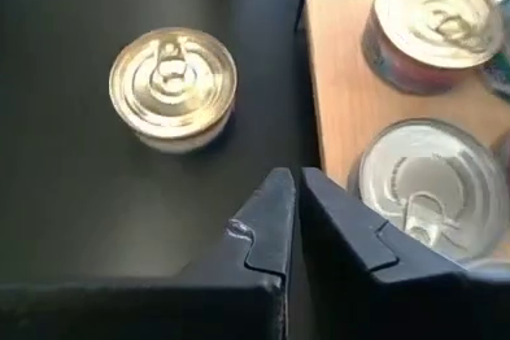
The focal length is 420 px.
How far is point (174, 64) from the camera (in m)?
0.29
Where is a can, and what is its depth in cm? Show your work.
Location: (174, 69)
Edge pixels: (109, 79), (233, 99)
Apparent span = sqrt((233 - 109)^2 + (99 - 79)^2) = 126 px
Physical span ≈ 8.5 cm
Distance from the camera = focal length * physical span / apparent span = 420 * 8.5 / 126 = 28.3 cm
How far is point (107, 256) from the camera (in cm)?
28.1
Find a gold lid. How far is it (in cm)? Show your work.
Location: (436, 8)
Edge pixels: (376, 14), (500, 14)
Apparent span = 500 - 376 = 124 px
Physical span ≈ 8.2 cm
Distance from the camera = focal length * physical span / apparent span = 420 * 8.2 / 124 = 27.8 cm
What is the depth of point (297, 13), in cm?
38.4
